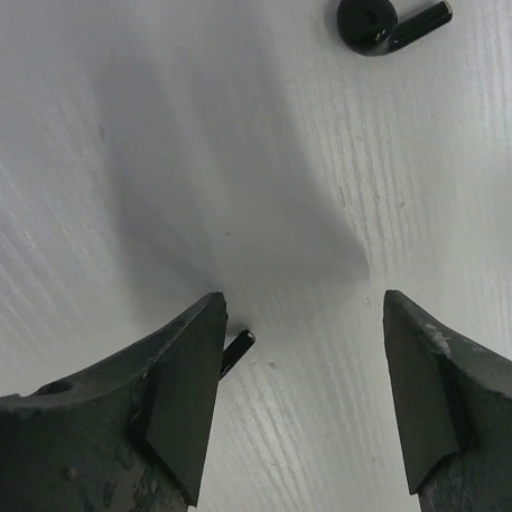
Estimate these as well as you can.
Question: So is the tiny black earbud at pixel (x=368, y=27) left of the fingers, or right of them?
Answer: right

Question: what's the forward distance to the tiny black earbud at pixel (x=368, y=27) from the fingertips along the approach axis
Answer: 3.6 centimeters

